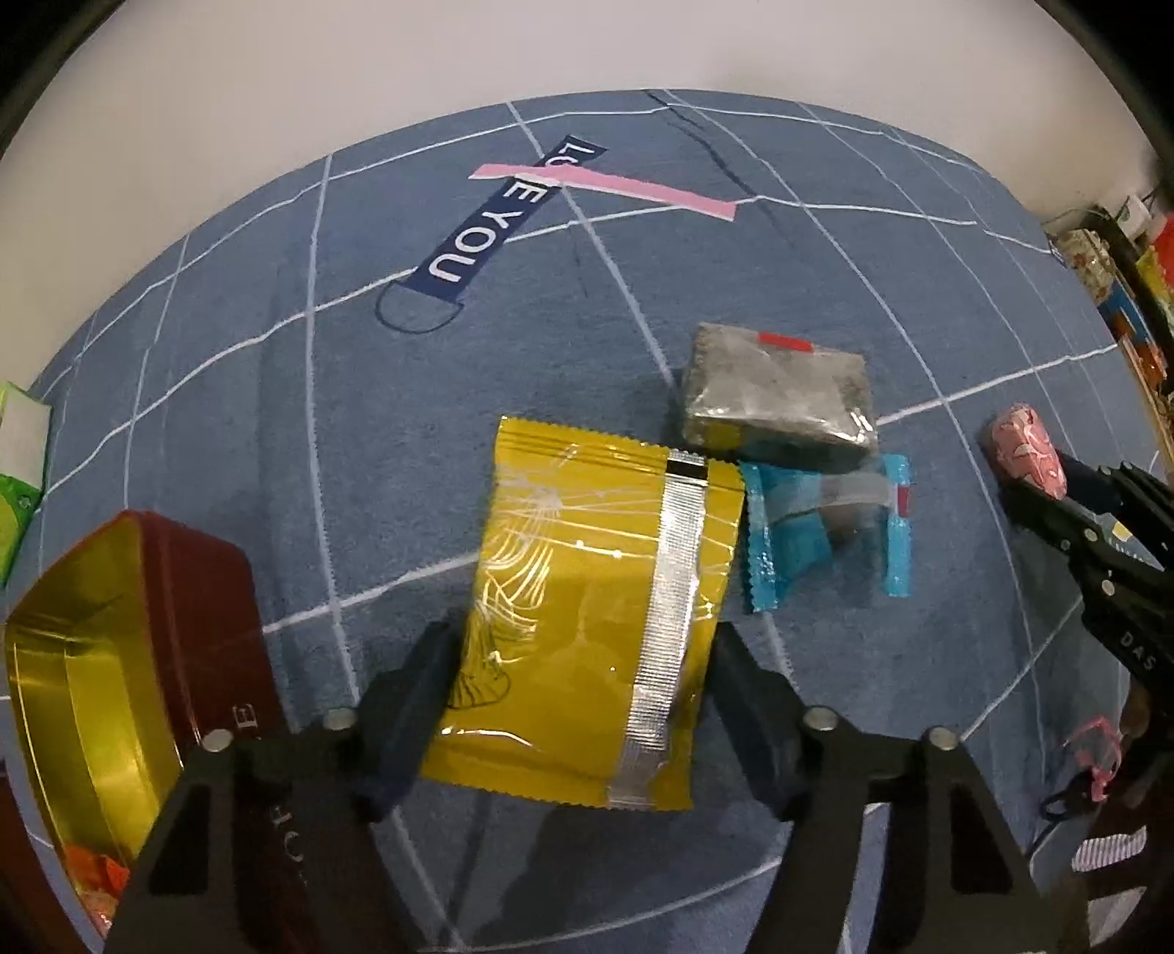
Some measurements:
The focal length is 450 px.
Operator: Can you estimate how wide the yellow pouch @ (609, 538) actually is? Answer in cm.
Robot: roughly 5.9 cm
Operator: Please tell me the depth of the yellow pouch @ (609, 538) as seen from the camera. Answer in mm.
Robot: That's 111 mm.
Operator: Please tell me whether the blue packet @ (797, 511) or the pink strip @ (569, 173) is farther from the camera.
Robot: My answer is the pink strip.
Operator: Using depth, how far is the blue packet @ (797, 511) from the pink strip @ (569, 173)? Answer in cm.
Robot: Roughly 19.2 cm.
